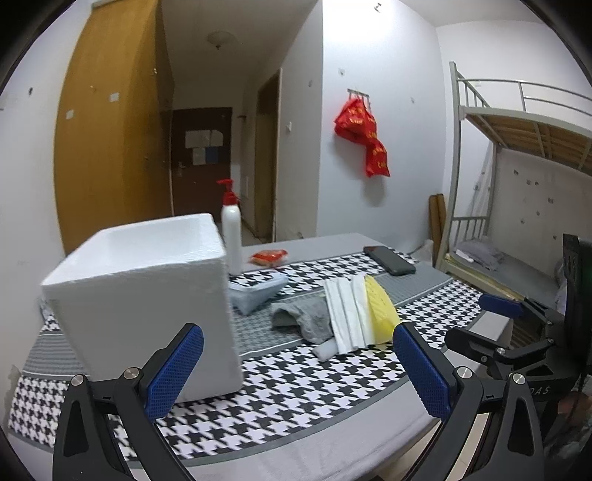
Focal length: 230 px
extra camera distance the spot at (208, 153) compared to the spot at (197, 338): 324 cm
the spot at (328, 154) distance from lens: 143 cm
Distance (the spot at (208, 153), the spot at (465, 197)): 377 cm
range the spot at (248, 96) to the spot at (328, 154): 254 cm
Distance (the spot at (244, 105), the spot at (290, 116)): 205 cm
farther from lens, the spot at (244, 105) or the spot at (290, 116): the spot at (244, 105)
the spot at (248, 96) range from camera: 287 cm
estimated depth of the spot at (465, 197): 186 cm
